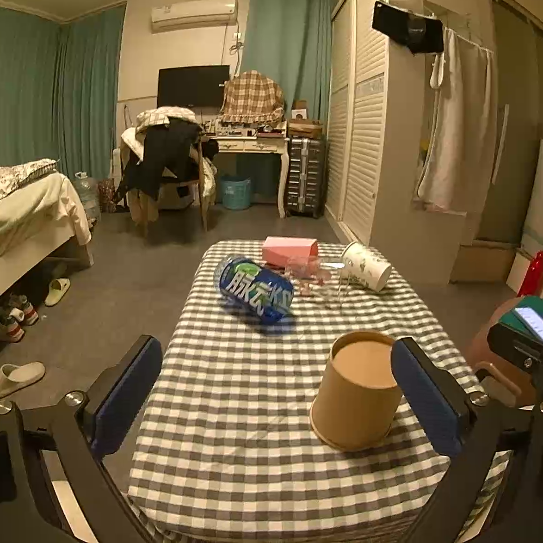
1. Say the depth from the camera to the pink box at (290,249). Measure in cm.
52.1 cm.
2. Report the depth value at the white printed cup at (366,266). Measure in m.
0.474 m.
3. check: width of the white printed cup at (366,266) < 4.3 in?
Yes.
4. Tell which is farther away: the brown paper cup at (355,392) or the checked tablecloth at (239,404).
The checked tablecloth.
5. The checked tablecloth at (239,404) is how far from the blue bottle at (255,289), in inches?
6.2 in.
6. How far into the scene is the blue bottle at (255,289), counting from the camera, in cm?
37.6 cm.
